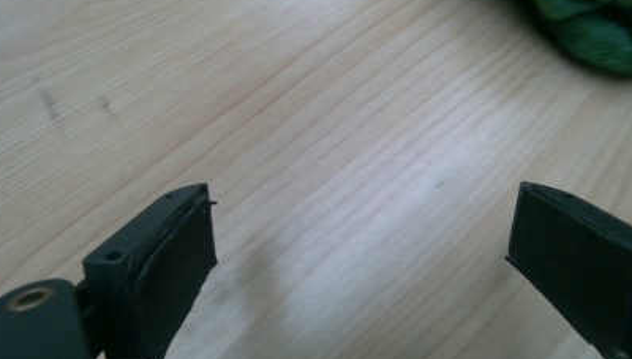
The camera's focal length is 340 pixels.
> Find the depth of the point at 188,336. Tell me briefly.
Depth: 11.4 cm.
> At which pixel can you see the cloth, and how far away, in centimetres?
598,27, 12.6 cm
